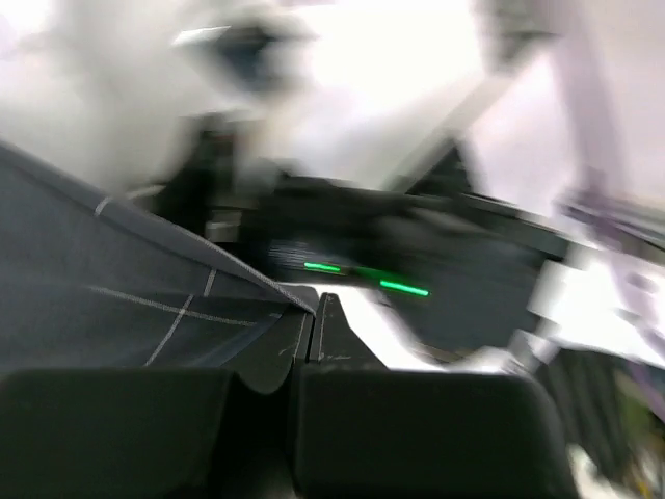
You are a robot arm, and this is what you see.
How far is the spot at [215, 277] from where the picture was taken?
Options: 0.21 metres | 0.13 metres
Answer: 0.21 metres
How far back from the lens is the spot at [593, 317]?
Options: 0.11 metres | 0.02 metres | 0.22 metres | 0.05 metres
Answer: 0.22 metres
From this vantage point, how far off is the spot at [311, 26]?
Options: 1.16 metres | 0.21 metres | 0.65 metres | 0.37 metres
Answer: 0.37 metres
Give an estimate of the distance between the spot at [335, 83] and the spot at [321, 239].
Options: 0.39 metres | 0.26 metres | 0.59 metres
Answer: 0.26 metres
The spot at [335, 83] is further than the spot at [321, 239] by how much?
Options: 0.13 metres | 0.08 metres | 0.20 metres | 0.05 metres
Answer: 0.20 metres
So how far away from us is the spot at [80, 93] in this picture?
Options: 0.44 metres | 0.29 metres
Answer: 0.29 metres
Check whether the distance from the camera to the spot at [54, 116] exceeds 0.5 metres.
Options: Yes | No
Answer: No
